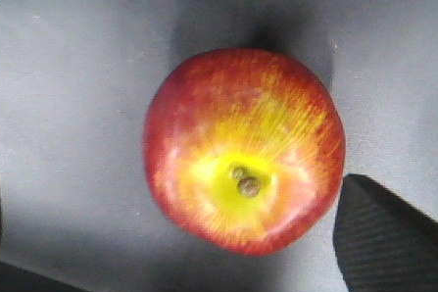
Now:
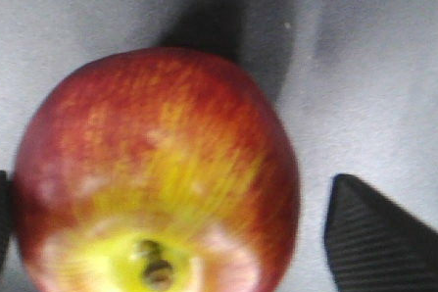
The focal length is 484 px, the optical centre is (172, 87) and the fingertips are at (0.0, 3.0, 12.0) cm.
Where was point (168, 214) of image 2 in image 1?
[264, 139]
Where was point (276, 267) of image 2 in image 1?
[328, 190]
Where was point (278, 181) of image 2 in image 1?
[334, 132]
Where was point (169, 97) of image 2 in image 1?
[265, 70]
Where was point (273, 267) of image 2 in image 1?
[326, 190]
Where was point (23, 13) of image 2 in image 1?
[138, 23]
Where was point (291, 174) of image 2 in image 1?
[341, 133]
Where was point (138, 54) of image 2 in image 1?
[239, 47]
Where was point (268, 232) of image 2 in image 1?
[326, 164]
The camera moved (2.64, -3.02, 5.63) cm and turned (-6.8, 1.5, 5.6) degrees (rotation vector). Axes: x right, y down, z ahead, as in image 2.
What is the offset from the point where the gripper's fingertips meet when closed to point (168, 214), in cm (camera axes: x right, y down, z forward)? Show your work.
Match in image 1: (264, 139)
Lens distortion: small
Corrected for the turn = (264, 139) rotated by (6.8, -1.5, -5.6) degrees = (252, 73)
Shift in y = 73 - 214 = -141 px
Pixels from centre = 73 - 87 = -14 px
Depth = (focal length * move down - pixels from centre * move ahead) / shift = (484 * (-3.02) - (-14) * 5.63) / (-141) = (-1461.68 - (-78.82)) / (-141) = -1382.86 / (-141) = 9.8 cm
Right of the camera = (x - centre x) * depth / focal length = (168 - 172) * 9.8 / 484 = -0.1 cm
Down from the camera = (y - centre y) * depth / focal length = (214 - 87) * 9.8 / 484 = 2.6 cm
From the fingertips = (right, down, depth) - fingertips = (-0.1, 2.6, 9.8) - (0.0, 3.0, 12.0) = (-0.1, -0.4, -2.2) cm
Would closing now pinch that exact spot? maybe
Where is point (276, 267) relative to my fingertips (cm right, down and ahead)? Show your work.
Match in image 1: (328, 190)
Lens distortion: small
Corrected for the turn = (328, 190) rotated by (6.8, -1.5, -5.6) degrees = (318, 116)
Shift in y = 116 - 267 = -151 px
Pixels from centre = 116 - 87 = 29 px
Depth = (focal length * move down - pixels from centre * move ahead) / shift = (484 * (-3.02) - 29 * 5.63) / (-151) = (-1461.68 - 163.27) / (-151) = -1624.95 / (-151) = 10.8 cm
Right of the camera = (x - centre x) * depth / focal length = (276 - 172) * 10.8 / 484 = 2.3 cm
Down from the camera = (y - centre y) * depth / focal length = (267 - 87) * 10.8 / 484 = 4.0 cm
From the fingertips = (right, down, depth) - fingertips = (2.3, 4.0, 10.8) - (0.0, 3.0, 12.0) = (2.3, 1.0, -1.2) cm
Would closing now pinch that exact spot? maybe
